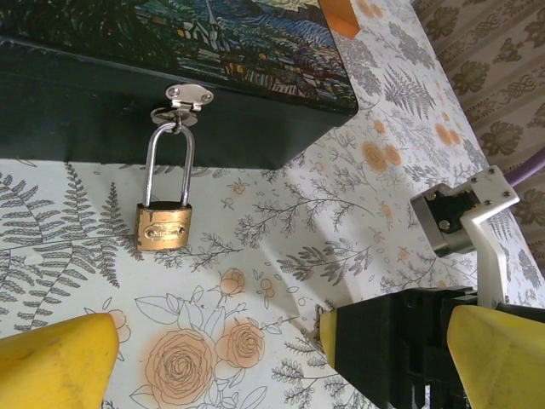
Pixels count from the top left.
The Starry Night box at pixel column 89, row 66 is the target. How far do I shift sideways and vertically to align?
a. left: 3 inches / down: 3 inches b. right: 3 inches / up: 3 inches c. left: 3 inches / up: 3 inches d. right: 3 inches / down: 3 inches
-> c
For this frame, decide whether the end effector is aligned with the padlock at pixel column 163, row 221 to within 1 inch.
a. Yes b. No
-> b
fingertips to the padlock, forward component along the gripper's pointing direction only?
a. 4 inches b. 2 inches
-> a
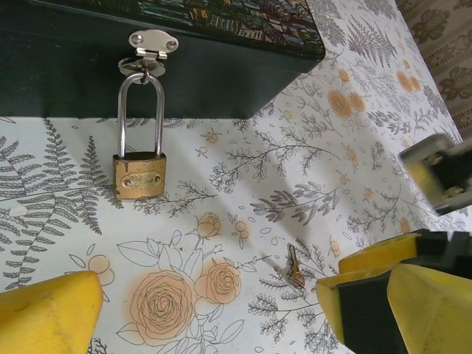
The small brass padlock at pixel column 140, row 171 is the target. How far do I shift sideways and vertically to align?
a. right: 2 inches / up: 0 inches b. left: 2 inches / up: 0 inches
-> b
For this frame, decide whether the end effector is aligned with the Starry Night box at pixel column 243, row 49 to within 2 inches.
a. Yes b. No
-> b
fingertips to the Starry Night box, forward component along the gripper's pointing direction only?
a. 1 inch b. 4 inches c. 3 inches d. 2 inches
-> b
